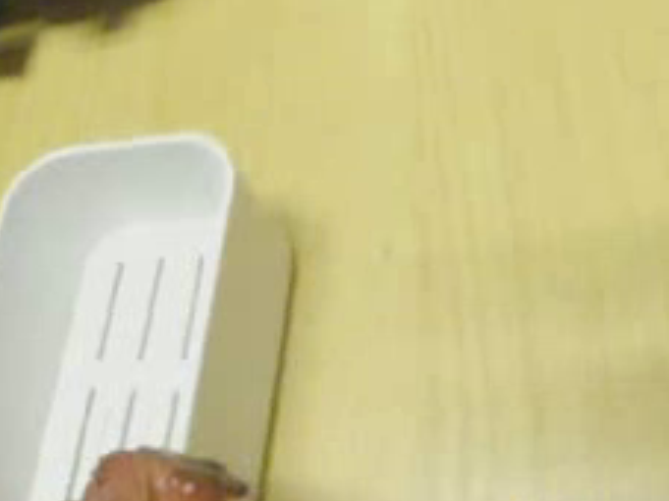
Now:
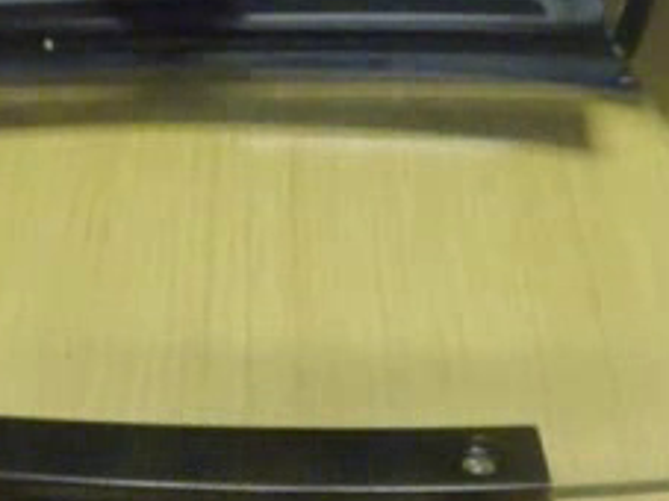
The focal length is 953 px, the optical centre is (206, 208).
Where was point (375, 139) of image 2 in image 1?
out of view
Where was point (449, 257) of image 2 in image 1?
out of view
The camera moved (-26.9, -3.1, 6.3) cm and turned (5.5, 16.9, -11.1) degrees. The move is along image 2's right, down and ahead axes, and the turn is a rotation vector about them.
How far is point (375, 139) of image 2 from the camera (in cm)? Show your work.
Match in image 1: out of view, so can't triangulate
Estimated depth ≈ 26.8 cm
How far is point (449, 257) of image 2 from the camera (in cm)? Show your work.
Match in image 1: out of view, so can't triangulate
Estimated depth ≈ 23.8 cm
